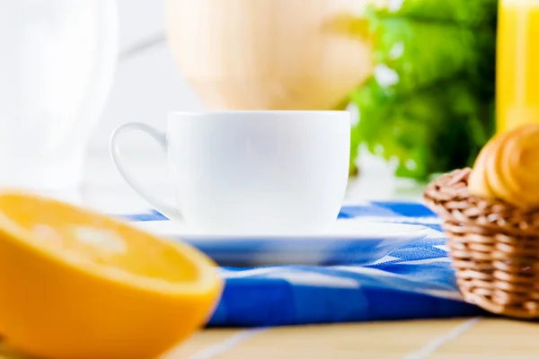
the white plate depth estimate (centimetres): 68.9
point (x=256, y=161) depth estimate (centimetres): 72.8
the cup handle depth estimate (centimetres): 80.0
